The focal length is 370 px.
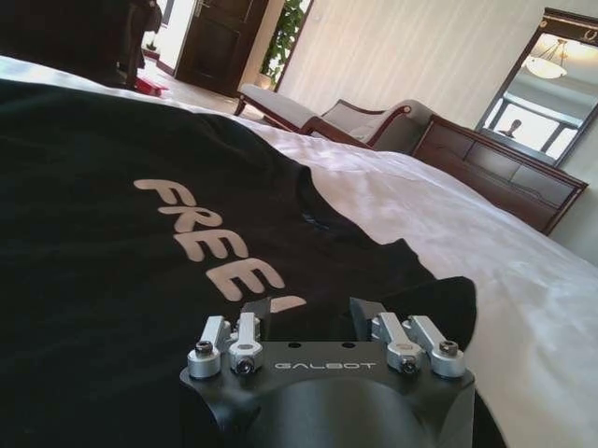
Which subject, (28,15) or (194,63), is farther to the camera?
(194,63)

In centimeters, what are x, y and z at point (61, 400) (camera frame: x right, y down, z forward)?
(-9.5, 7.1, 14.7)

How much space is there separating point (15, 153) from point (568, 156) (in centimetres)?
335.8

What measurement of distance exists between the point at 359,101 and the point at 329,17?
1036 millimetres

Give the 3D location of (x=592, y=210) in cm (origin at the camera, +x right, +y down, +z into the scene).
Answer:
(217.0, -11.9, 263.5)

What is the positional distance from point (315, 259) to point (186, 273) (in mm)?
140

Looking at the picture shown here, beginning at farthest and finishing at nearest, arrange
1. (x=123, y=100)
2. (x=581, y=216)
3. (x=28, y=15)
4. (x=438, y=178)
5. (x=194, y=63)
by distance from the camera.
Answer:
(x=194, y=63) → (x=581, y=216) → (x=28, y=15) → (x=438, y=178) → (x=123, y=100)

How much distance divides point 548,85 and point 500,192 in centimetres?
96.5

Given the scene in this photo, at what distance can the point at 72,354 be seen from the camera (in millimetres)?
165

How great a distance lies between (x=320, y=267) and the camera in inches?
13.30

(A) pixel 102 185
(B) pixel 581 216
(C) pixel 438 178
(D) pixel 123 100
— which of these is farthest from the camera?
(B) pixel 581 216

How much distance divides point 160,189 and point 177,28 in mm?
4811

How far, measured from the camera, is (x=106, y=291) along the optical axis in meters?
0.202

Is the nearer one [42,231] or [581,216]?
[42,231]

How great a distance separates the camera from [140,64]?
3340mm

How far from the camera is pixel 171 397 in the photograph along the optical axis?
6.51 inches

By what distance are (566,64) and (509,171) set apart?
3.111 ft

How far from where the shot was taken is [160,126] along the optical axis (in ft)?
1.190

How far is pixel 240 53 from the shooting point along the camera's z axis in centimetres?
479.2

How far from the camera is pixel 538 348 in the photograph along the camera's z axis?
1.257 feet

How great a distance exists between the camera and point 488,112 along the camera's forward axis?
2985mm

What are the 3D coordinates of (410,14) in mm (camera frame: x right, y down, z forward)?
(1088, -1994, 3399)

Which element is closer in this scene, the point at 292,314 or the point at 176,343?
the point at 176,343
